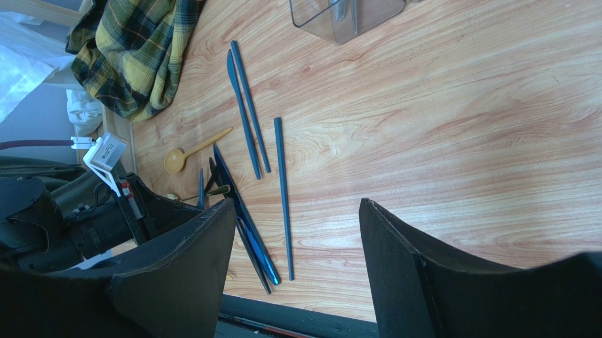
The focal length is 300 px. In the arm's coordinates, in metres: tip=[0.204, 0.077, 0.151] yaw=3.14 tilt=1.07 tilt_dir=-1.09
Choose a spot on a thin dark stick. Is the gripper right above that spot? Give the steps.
Thin dark stick: at (276, 120)
Spot straight below the gripper: (407, 188)
Gap right in the image ≈ -0.150 m
Gap up in the image ≈ 0.075 m
Image right, in the arm's axes = (cos(yaw), sin(yaw)) = (cos(3.14), sin(3.14)) = (-1.000, 0.002)
Image up, in the arm's axes = (-sin(yaw), cos(yaw)) = (-0.002, -1.000)
Move = gap right × image right + gap up × image up = -0.150 × (-1.000, 0.002) + 0.075 × (-0.002, -1.000) = (0.150, -0.075) m
Goal = tip + move = (0.204, 0.077) + (0.150, -0.075) = (0.354, 0.002) m
Distance to move = √(0.150² + (-0.075)²) = 0.168 m
Lined up (within 0.02 m)? 0.168 ≥ 0.02, so no
